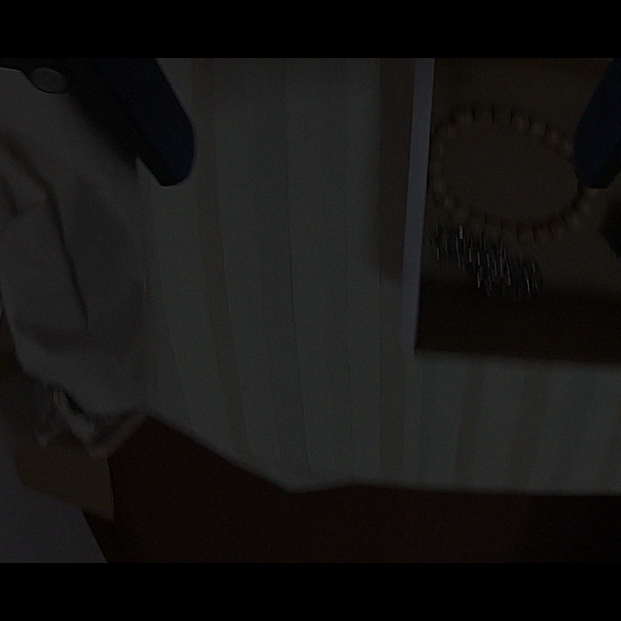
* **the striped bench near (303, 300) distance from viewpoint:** 25.7 centimeters.
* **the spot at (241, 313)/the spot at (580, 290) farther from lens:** The spot at (241, 313).
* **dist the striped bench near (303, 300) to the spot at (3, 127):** 55.9 centimeters.
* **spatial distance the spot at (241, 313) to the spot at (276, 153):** 9.0 centimeters.
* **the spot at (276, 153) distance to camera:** 22.9 centimeters.
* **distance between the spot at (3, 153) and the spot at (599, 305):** 68.7 centimeters.
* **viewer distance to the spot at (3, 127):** 52.5 centimeters.
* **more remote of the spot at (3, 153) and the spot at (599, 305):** The spot at (3, 153).
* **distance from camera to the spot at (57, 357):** 57.2 centimeters.
